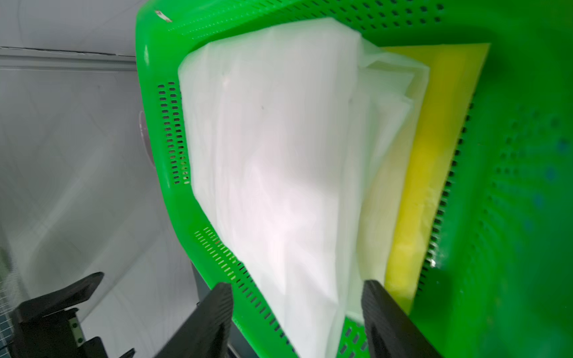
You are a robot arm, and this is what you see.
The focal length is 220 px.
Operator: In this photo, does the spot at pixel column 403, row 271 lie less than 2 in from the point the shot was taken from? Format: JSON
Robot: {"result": false}
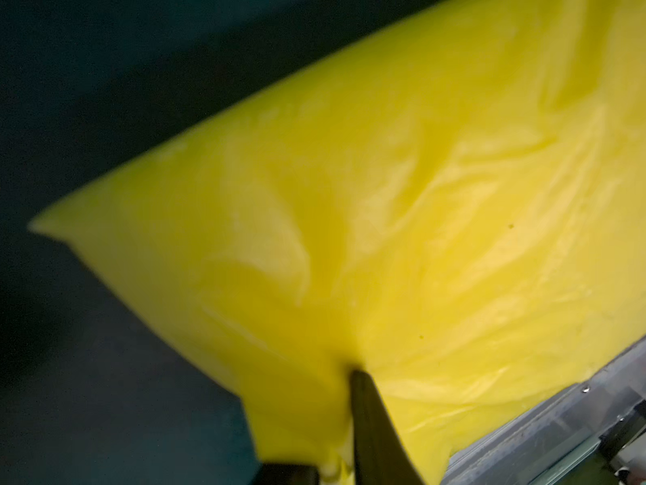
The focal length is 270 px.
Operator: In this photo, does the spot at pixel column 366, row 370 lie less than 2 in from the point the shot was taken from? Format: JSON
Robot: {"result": false}
